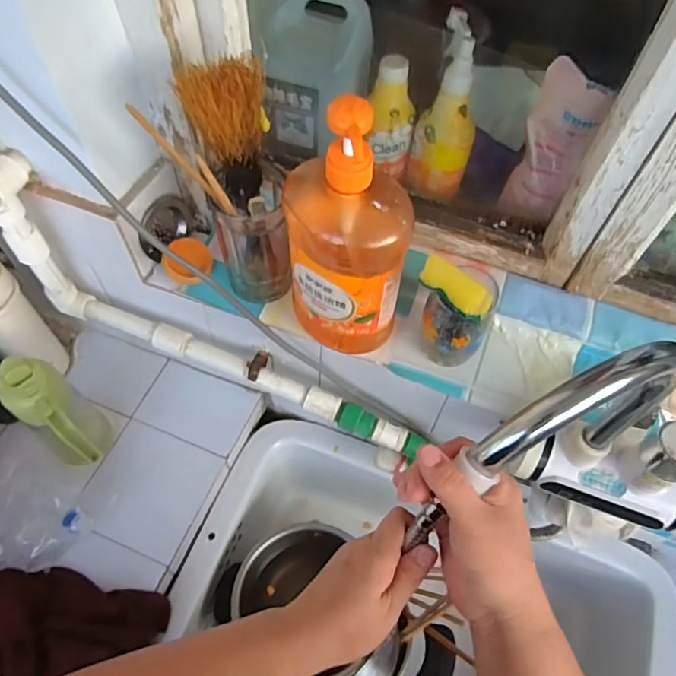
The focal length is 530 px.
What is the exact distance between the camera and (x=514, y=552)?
0.309 m

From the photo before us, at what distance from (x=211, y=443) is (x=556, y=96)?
0.561 metres

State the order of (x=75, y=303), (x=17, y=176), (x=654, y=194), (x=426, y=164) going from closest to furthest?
1. (x=654, y=194)
2. (x=17, y=176)
3. (x=426, y=164)
4. (x=75, y=303)

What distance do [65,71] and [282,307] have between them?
29.2cm

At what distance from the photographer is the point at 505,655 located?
12.01 inches

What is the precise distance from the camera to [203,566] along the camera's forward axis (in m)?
0.652

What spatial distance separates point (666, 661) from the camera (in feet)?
1.980

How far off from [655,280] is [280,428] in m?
0.500

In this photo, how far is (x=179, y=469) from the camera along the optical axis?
682 millimetres

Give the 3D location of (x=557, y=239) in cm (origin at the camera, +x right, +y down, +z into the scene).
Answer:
(22.6, -9.9, 56.0)

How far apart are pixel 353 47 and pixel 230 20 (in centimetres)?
13.0

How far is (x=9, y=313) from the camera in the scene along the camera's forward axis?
24.70 inches

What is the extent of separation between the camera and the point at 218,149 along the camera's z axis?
475mm

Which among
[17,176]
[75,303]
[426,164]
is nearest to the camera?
[17,176]

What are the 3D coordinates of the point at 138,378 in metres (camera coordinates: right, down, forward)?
(-0.291, 0.062, 0.761)

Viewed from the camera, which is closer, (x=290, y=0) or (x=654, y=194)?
(x=654, y=194)

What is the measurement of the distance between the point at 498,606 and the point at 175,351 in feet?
1.531

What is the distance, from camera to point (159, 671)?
1.046 feet

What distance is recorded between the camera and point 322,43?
588 mm

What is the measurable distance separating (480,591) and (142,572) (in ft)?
1.493

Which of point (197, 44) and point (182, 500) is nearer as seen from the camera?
point (197, 44)

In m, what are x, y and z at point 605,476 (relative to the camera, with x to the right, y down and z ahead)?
(0.250, 0.132, 0.491)

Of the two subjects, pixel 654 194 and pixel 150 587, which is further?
pixel 150 587
